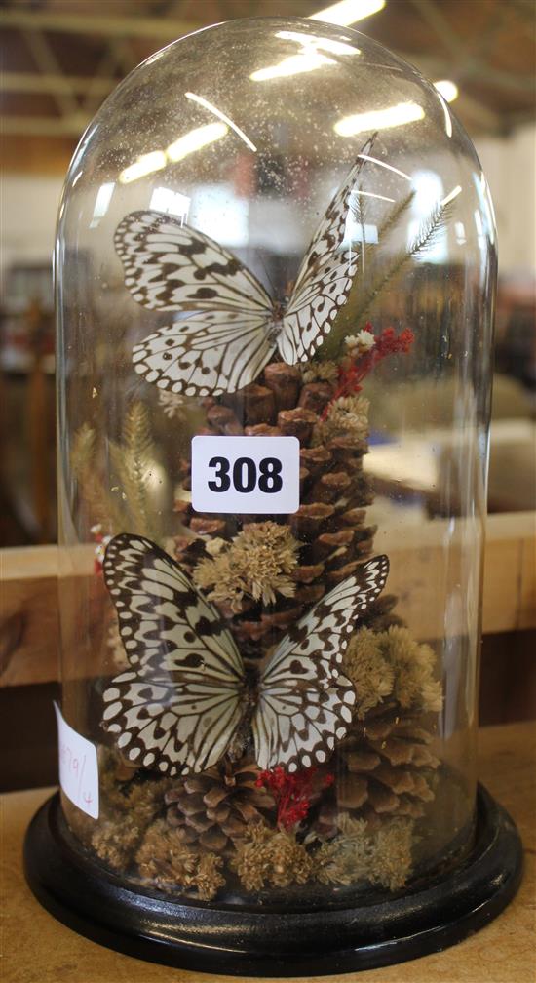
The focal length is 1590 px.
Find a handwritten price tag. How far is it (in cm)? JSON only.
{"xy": [78, 766], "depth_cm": 55.3}
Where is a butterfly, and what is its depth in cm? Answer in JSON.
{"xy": [213, 673], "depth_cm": 51.7}
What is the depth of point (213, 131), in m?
0.530
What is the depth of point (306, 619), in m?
0.511
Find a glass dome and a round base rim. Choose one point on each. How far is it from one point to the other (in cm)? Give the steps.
Glass dome: at (276, 472), depth ≈ 50.5 cm
Round base rim: at (276, 931), depth ≈ 50.2 cm
Gap in the image plane ≈ 14.5 cm
Depth gap = 50.5 − 50.2 = 0.3 cm
Total distance = √(gap in the image plane² + depth gap²) = √(14.5² + 0.3²) = 14.5 cm
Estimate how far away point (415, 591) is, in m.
0.568
